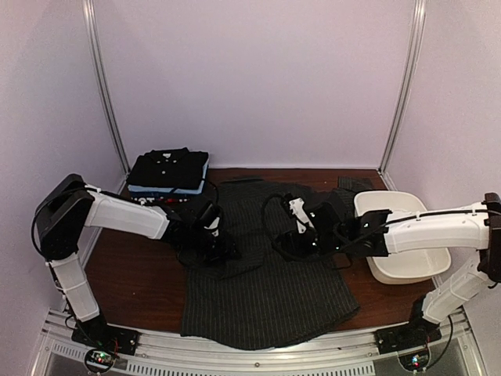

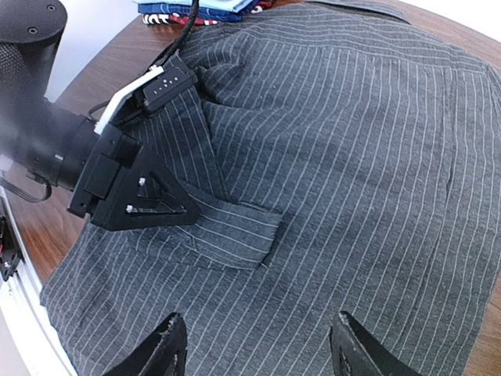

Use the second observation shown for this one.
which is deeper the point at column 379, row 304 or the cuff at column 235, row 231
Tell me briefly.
Probably the cuff at column 235, row 231.
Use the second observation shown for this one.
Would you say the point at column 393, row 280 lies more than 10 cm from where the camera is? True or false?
true
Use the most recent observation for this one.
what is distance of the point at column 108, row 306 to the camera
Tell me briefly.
About 23.8 cm from the camera.
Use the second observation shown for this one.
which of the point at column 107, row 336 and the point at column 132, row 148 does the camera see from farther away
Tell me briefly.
It would be the point at column 107, row 336.
